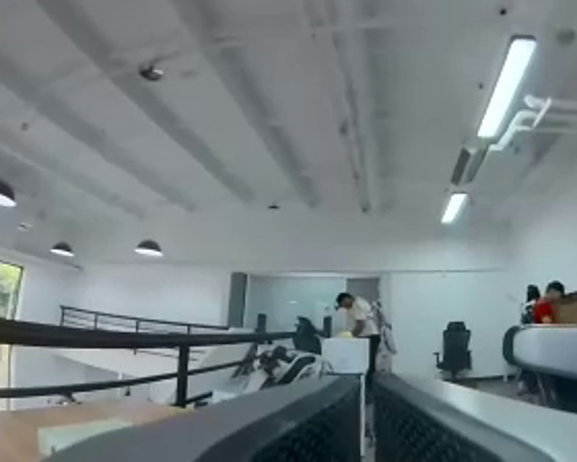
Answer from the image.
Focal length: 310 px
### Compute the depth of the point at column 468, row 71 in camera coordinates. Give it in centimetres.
261.0 centimetres

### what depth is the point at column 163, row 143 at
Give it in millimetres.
5249 millimetres

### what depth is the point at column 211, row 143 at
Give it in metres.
5.211 metres

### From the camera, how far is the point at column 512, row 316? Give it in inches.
205.4 inches

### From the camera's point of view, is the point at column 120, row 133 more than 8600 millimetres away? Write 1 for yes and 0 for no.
0

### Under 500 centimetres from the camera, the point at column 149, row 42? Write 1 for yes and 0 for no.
1

